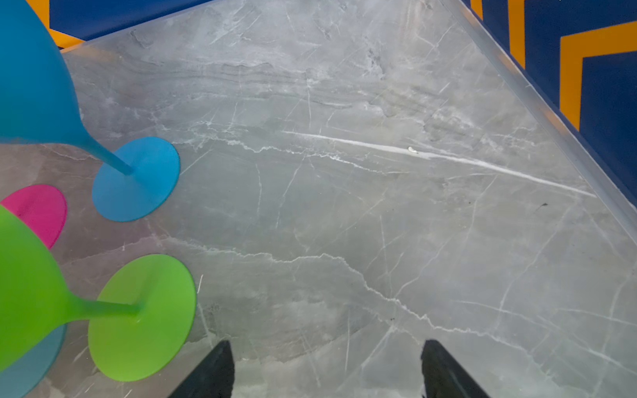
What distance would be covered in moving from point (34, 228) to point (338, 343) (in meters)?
0.253

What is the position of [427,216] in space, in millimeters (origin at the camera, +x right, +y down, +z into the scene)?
(77, 12, 183)

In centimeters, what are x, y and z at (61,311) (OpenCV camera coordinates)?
(-11.1, 4.6, 11.7)

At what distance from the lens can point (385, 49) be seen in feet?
0.822

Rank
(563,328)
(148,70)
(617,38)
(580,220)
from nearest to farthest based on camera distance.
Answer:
(563,328), (580,220), (617,38), (148,70)

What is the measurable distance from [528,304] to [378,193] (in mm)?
113

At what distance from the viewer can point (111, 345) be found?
0.576 feet

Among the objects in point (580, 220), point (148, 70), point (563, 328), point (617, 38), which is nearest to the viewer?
point (563, 328)

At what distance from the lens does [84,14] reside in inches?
12.74

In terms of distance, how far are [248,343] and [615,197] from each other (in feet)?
1.004

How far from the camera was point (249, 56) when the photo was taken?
269 millimetres

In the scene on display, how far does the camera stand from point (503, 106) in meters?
0.210

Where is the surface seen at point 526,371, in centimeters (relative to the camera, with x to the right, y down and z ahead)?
(11.7, 9.1, 14.2)

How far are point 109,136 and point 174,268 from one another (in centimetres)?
14.7

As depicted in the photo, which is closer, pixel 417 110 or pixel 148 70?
pixel 417 110

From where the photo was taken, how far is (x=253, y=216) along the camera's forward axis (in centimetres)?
20.0

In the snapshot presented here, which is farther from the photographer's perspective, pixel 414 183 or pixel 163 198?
pixel 163 198

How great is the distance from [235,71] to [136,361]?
0.236 meters

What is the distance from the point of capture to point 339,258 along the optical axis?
18.0cm

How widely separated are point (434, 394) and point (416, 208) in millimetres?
122

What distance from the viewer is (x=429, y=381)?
86 millimetres

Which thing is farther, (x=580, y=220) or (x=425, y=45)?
(x=425, y=45)

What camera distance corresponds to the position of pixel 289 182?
0.681ft
